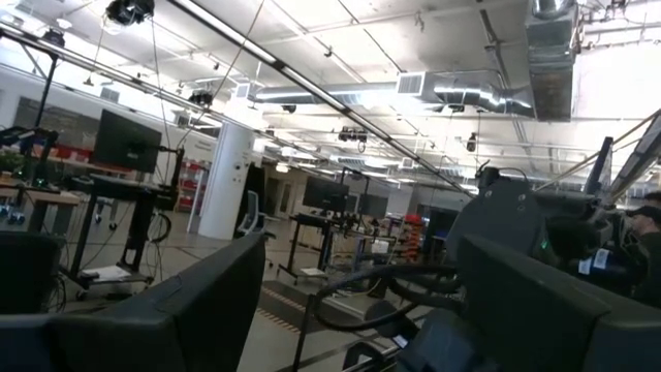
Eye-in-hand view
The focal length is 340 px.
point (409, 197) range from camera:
14.2 feet
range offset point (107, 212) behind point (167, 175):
3.1 feet
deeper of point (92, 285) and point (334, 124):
point (334, 124)
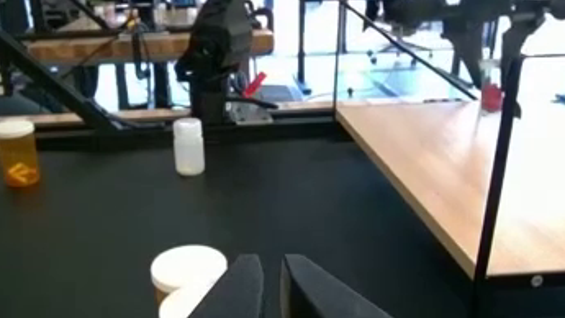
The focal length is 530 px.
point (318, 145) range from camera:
2.4 feet
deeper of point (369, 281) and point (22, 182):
point (22, 182)
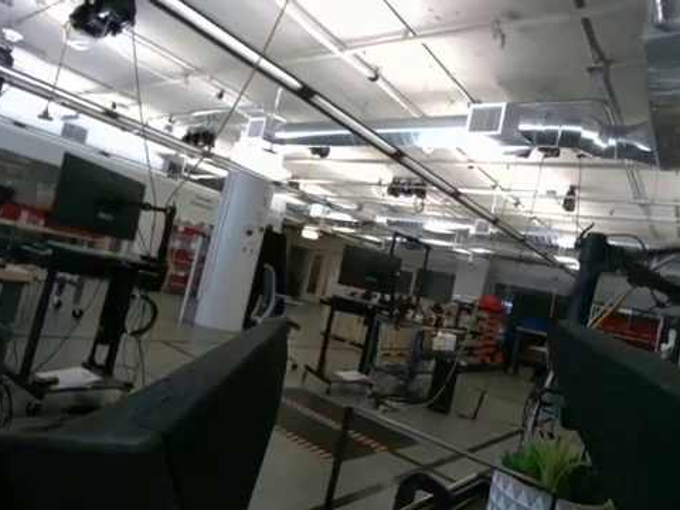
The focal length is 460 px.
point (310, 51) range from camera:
10.4 feet
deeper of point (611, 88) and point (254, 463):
point (611, 88)
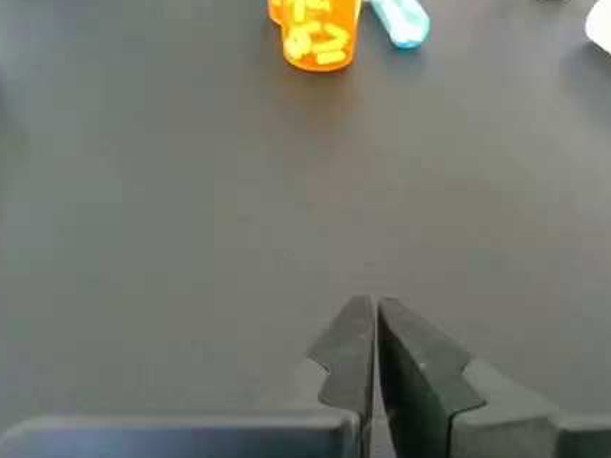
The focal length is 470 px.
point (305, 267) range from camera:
0.6 feet
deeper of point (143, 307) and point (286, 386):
point (143, 307)
